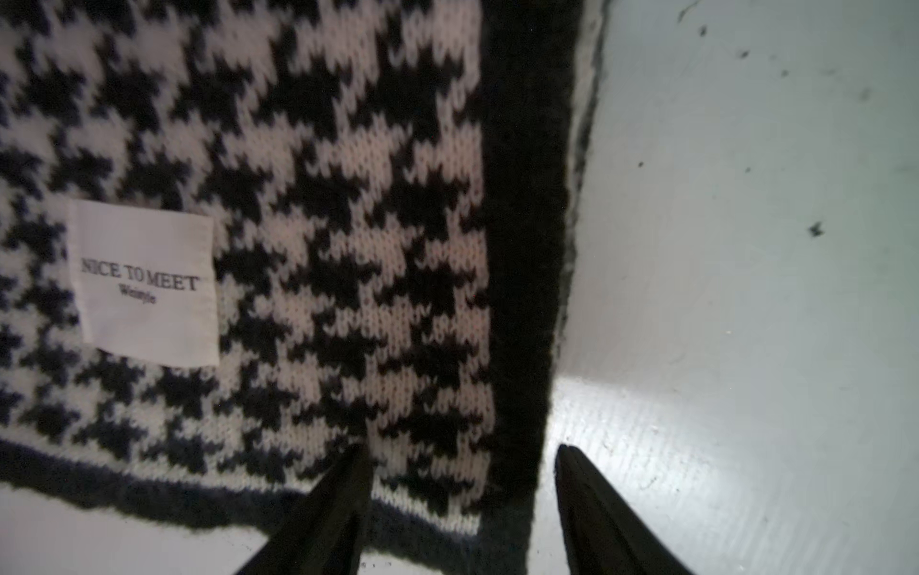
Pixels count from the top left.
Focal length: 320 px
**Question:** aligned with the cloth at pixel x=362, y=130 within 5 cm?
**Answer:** no

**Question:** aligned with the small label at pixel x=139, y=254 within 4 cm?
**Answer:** no

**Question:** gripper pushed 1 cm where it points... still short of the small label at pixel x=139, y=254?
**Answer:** yes

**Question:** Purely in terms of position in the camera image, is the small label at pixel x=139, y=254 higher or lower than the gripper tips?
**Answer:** In the camera image, the small label at pixel x=139, y=254 appears higher than the gripper tips.

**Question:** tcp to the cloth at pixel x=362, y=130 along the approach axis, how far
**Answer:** 1.4 cm along the approach axis.

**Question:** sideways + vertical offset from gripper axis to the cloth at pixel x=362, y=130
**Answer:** It's 2.1 cm left and 8.4 cm up in the gripper's frame.

